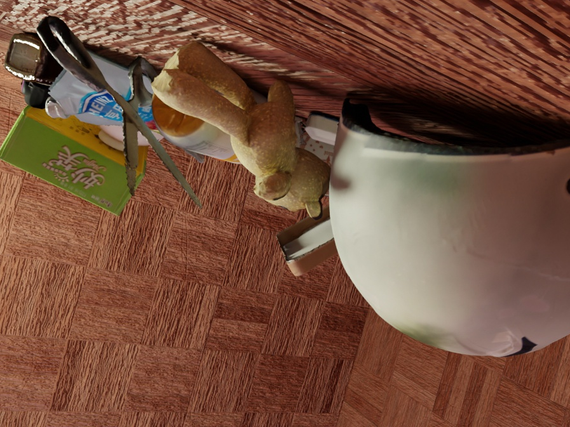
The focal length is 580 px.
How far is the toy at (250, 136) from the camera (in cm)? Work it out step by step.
Opposite edges: (179, 48), (326, 192)
True size ~ 14.4 cm
Size in the image = sqrt((326 - 179)**2 + (192 - 48)**2) = 206 px
Depth = focal length * true size / size in the image = 580 * 14.4 / 206 = 40.5 cm
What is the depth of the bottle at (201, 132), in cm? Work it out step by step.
Opposite edges: (153, 115), (239, 163)
True size ~ 8.7 cm
Size in the image = sqrt((239 - 153)**2 + (163 - 115)**2) = 98 px
Depth = focal length * true size / size in the image = 580 * 8.7 / 98 = 51.5 cm
